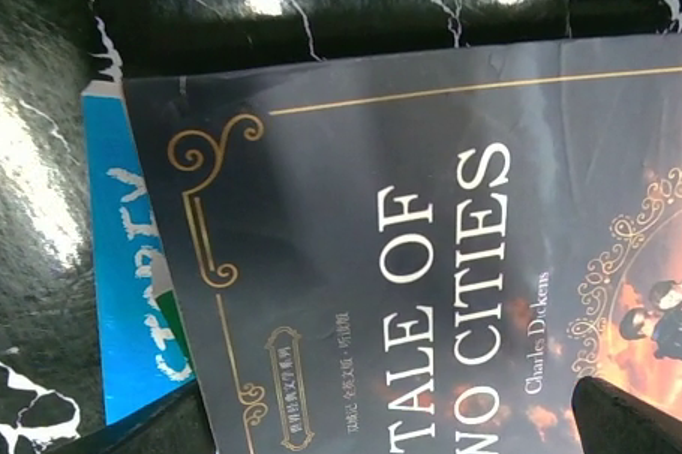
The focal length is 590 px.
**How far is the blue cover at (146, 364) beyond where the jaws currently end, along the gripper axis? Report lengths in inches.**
0.7 in.

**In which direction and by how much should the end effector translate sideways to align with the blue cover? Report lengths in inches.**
Left: 3.1 in.

